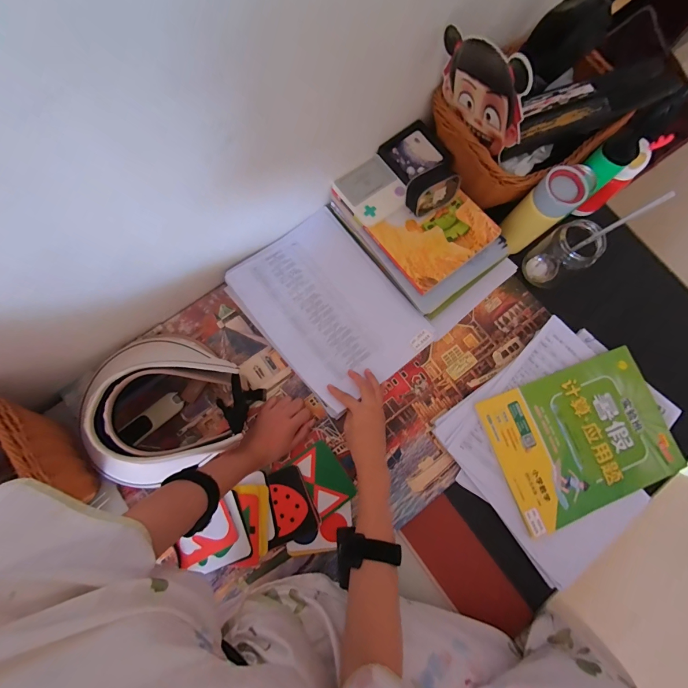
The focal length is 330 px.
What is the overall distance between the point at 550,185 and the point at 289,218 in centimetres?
39.3

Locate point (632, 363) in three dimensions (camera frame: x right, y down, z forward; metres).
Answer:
(0.478, 0.033, 0.551)

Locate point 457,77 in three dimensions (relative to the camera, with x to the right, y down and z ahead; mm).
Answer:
(156, -368, 458)

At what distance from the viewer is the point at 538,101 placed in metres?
0.488

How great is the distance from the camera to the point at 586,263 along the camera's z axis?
50.7 centimetres

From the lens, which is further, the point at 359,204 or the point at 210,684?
the point at 359,204

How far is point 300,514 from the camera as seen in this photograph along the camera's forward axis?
491 mm

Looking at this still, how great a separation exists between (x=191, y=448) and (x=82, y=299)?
23.5cm

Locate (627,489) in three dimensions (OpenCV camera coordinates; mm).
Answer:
(435, 223, 510)

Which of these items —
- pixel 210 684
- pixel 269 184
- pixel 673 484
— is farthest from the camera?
pixel 673 484

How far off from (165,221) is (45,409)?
14.42 inches

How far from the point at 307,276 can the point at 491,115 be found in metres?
0.344

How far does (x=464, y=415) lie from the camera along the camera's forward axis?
1.731 feet

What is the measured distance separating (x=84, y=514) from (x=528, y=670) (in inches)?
20.06

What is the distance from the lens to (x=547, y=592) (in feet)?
1.615

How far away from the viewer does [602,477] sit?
1.682ft

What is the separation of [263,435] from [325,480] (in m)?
0.213

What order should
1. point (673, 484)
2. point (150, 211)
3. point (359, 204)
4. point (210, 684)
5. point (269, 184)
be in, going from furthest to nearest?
point (673, 484) > point (359, 204) > point (269, 184) > point (150, 211) > point (210, 684)

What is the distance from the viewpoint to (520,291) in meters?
0.593

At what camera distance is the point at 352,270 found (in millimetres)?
569

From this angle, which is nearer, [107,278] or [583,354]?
[107,278]

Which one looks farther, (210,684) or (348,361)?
(348,361)

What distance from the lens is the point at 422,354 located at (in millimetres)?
566
